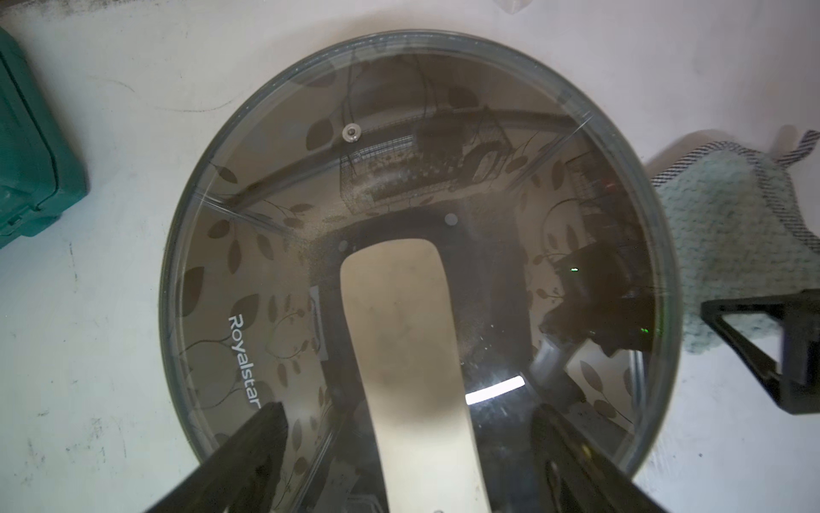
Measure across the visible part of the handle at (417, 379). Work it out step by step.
Actual size: about 3.9 cm
Edge pixels: (363, 390), (461, 372)
Size in pixels = sqrt((461 - 363)^2 + (390 - 372)^2) = 100 px
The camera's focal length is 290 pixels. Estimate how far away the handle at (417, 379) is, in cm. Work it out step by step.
Depth = focal length * actual size / size in pixels = 290 * 3.9 / 100 = 11.3 cm
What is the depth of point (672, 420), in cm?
25.3
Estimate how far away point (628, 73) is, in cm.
25.5
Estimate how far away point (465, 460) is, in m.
0.12
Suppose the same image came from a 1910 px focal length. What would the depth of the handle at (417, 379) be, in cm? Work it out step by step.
Depth = focal length * actual size / size in pixels = 1910 * 3.9 / 100 = 74.5 cm
